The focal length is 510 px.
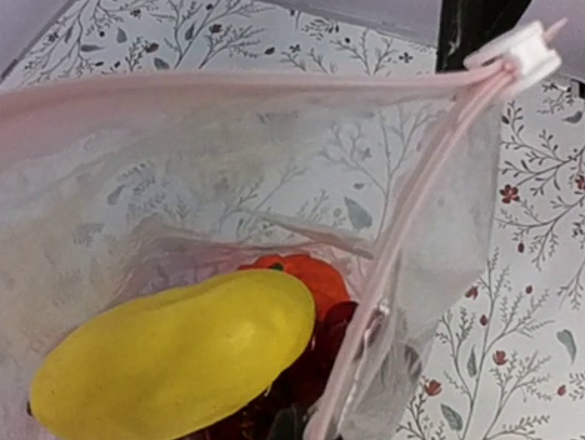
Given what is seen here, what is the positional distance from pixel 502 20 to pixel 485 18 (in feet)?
0.036

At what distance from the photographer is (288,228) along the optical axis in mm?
407

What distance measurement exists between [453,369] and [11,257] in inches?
15.53

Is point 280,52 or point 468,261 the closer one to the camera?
point 468,261

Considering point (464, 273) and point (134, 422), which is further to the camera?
point (464, 273)

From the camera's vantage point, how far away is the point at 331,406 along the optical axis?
0.088 m

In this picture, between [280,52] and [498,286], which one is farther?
[280,52]

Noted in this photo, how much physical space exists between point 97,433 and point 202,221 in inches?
10.15

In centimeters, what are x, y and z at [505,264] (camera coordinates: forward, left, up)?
(38.1, -17.1, -3.8)

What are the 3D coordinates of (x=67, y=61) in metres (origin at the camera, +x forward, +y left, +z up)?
(0.520, 0.260, 0.177)

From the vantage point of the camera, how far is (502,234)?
1.289 feet

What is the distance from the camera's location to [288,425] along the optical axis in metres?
0.087

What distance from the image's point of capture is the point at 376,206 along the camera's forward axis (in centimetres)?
41.0

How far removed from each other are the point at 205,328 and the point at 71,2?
584 millimetres

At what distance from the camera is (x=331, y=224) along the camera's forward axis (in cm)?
40.5

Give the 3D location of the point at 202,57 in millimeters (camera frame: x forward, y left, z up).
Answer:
(505, 96, 170)

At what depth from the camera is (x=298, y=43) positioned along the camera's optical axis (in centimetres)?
50.5

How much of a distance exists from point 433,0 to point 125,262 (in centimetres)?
42.2

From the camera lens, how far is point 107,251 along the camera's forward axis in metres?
0.417

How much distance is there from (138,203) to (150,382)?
11.46 inches

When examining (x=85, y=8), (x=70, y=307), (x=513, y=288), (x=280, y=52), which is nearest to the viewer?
(x=513, y=288)

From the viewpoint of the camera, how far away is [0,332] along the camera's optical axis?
39.6 centimetres

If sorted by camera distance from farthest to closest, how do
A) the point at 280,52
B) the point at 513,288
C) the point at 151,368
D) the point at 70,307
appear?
the point at 280,52 > the point at 70,307 > the point at 513,288 > the point at 151,368
